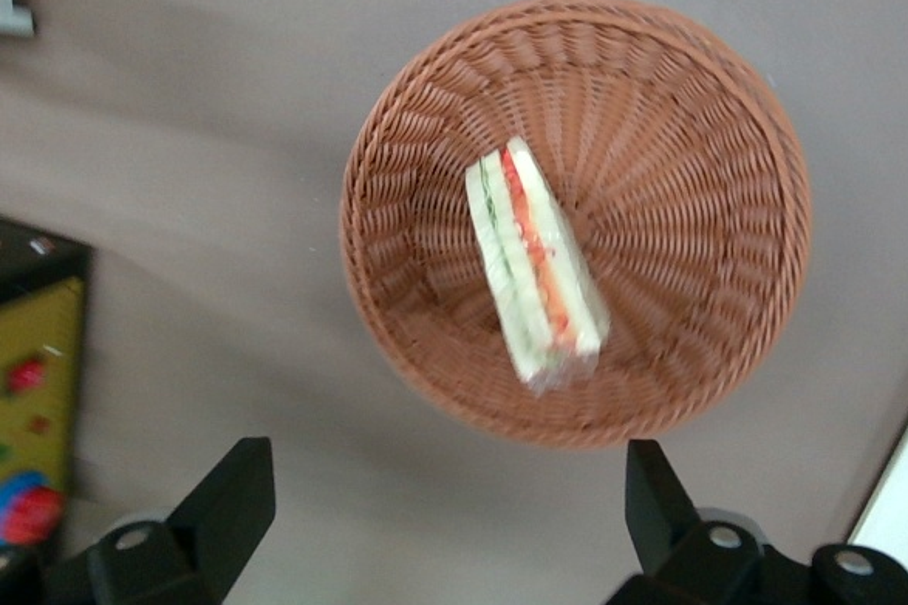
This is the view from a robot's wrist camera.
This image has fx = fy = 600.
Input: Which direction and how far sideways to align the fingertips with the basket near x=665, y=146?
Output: right 123 millimetres
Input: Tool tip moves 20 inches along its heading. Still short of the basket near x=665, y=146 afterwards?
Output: no
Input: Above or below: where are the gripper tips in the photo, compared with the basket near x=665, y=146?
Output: below
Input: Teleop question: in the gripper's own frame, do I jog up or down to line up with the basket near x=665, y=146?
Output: up
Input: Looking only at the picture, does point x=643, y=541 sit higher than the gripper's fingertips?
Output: no
